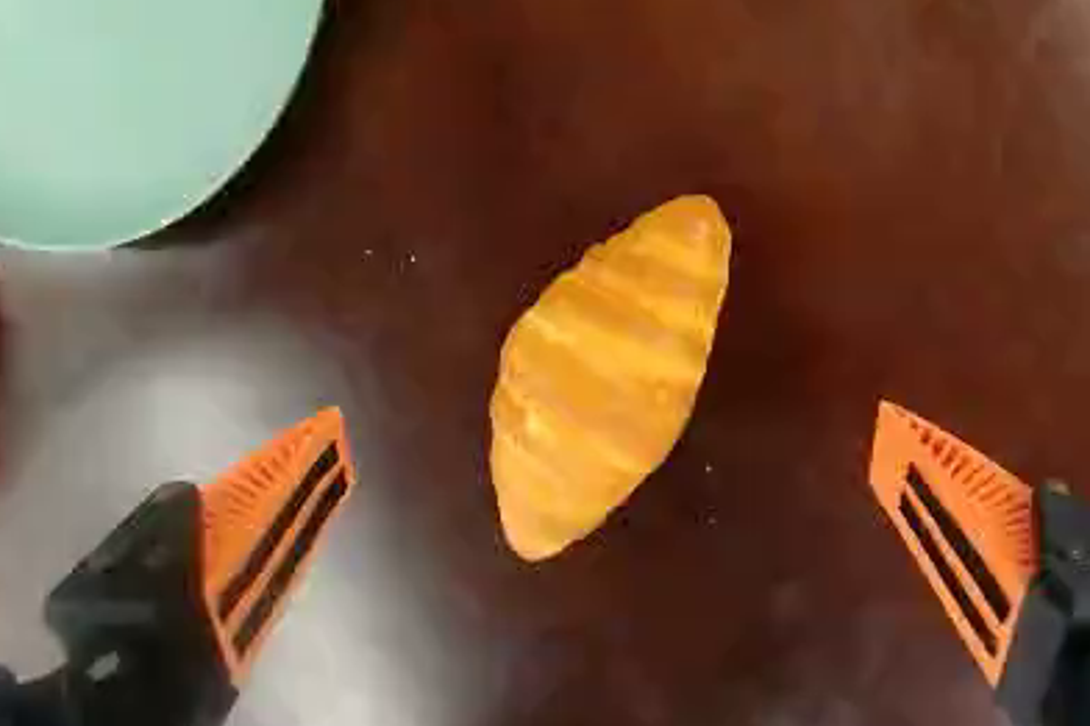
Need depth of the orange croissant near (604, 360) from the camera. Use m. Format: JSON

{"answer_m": 0.208}

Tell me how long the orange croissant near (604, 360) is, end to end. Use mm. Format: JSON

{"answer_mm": 113}

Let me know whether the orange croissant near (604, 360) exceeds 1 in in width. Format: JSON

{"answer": true}

